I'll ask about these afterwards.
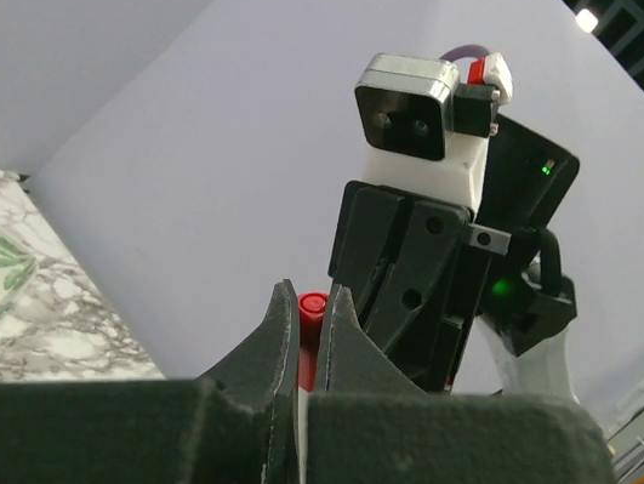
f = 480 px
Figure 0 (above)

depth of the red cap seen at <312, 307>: 4.9in.
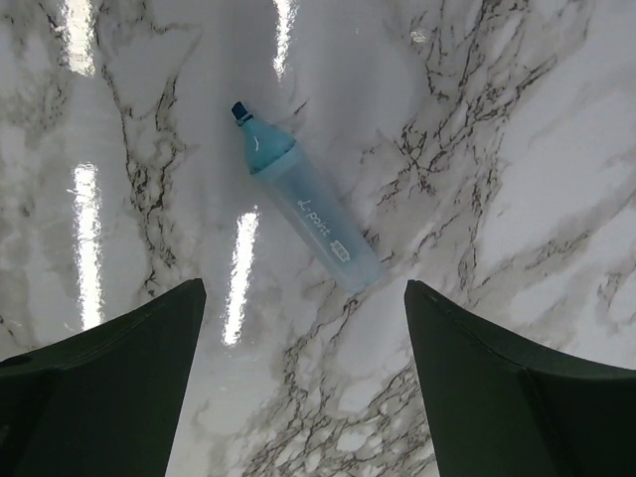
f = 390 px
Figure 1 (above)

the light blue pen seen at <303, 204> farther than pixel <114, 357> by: 3.1in.
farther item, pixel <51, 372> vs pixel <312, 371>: Pixel <312, 371>.
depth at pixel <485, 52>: 6.4in.
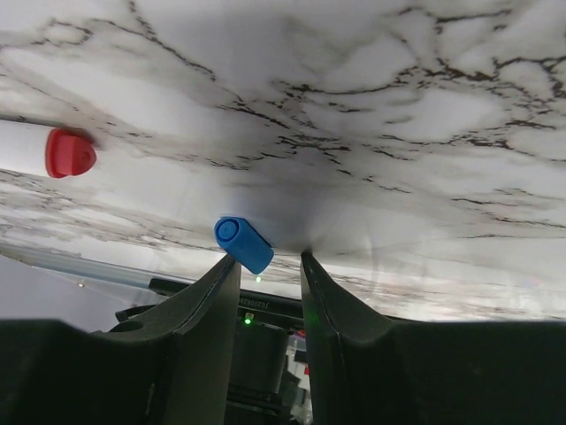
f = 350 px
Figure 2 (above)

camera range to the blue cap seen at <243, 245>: 5.0in.
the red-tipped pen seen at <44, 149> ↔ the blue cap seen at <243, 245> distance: 2.6in.
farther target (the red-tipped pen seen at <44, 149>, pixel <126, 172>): Pixel <126, 172>.
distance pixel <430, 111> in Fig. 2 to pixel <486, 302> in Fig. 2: 5.0in.
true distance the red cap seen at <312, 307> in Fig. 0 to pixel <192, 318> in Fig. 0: 30.3in.
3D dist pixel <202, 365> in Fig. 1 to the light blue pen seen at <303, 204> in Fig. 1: 4.4in.
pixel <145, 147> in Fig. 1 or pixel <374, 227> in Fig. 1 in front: Pixel <145, 147> in Fig. 1.
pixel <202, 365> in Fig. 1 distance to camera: 8.3in.
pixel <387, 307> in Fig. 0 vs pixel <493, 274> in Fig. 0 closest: Pixel <387, 307> in Fig. 0.
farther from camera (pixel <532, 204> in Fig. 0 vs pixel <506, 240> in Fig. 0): Pixel <532, 204> in Fig. 0.
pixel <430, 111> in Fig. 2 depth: 2.3in.
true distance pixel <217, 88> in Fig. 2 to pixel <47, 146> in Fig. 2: 2.1in.
